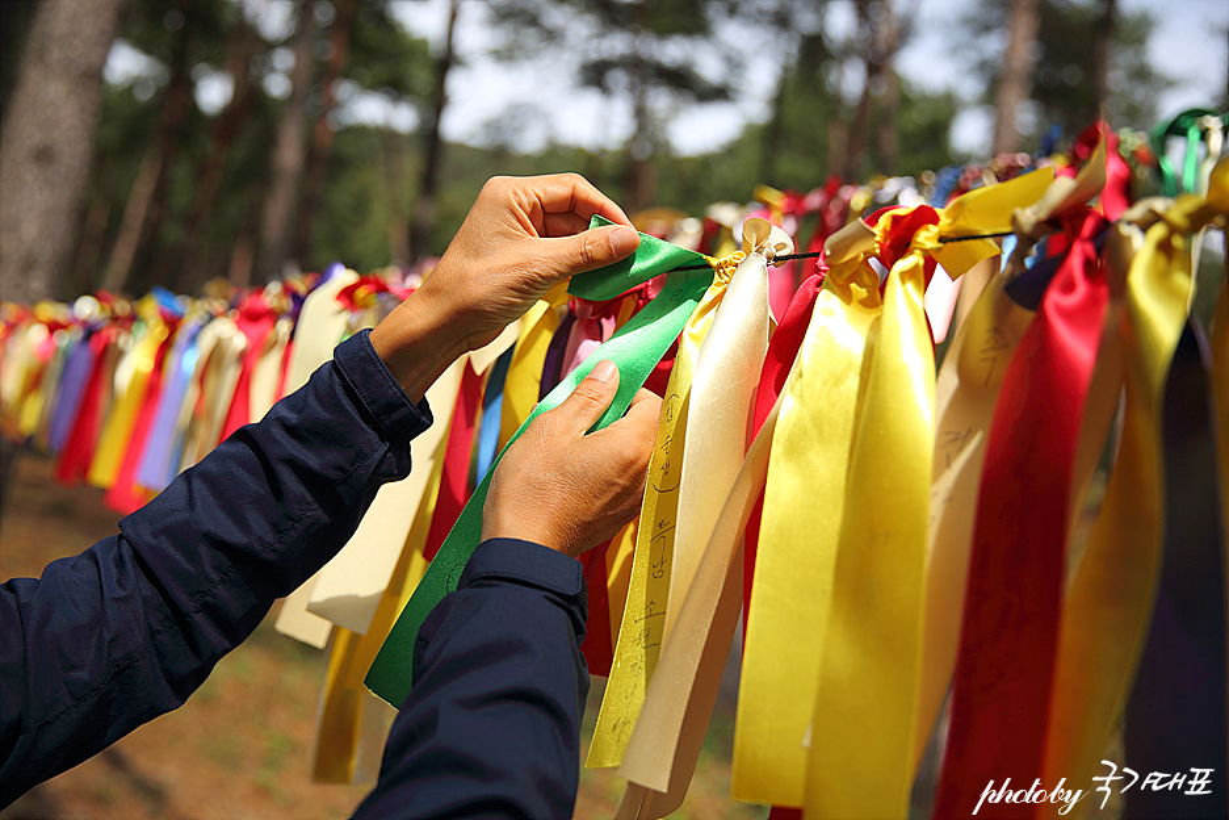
**To grasp the yellow ribbon at 798,538, what opening width is needed?**
4.6 cm.

**What's the span of the yellow ribbon at 798,538 along its longest direction?**
34.9 cm.

